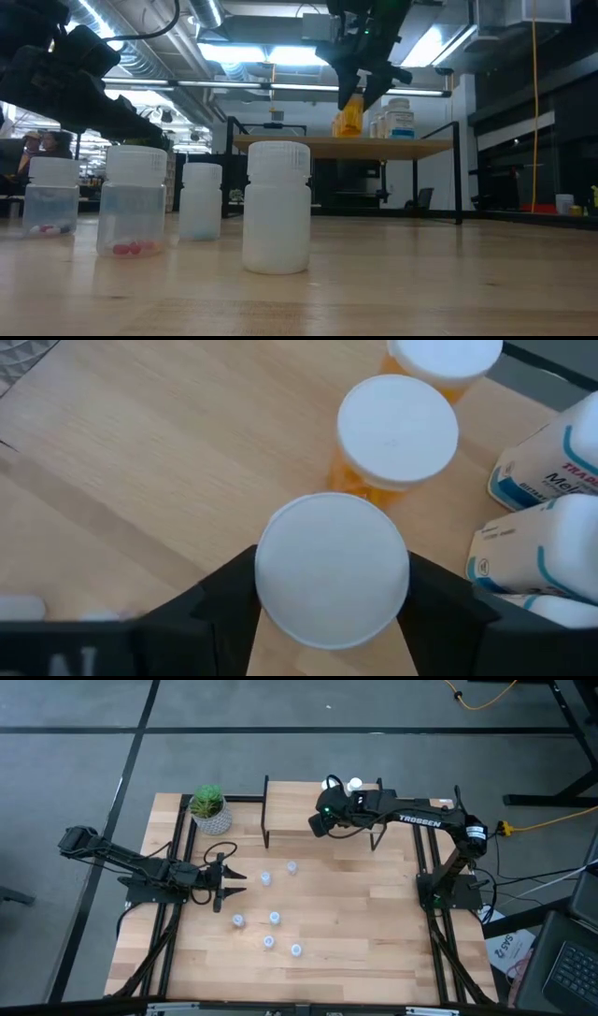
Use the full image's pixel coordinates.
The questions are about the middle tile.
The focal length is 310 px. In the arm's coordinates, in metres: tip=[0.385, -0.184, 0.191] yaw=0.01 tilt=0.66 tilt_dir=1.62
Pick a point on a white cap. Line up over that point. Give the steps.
White cap: pixel (332, 568)
Where the gripper would land: (326, 561)
Error right in the picture ~ 0.000 m
Error up in the picture ~ -0.005 m
Picture right, in the arm's axes = (cos(yaw), sin(yaw)) = (cos(0.01), sin(0.01)) = (1.000, 0.010)
Picture up, in the arm's axes = (-sin(yaw), cos(yaw)) = (-0.010, 1.000)
Move = error right * picture right + error up * picture up = 0.000 * (1.000, 0.010) + (-0.005) * (-0.010, 1.000) = (0.000, -0.005) m
Goal = tip + move = (0.385, -0.184) + (0.000, -0.005) = (0.385, -0.189) m
Distance to move = sqrt(0.000**2 + (-0.005)**2) = 0.005 m
Lined up to begin with (within 0.02 m)? 0.005 < 0.02, so yes
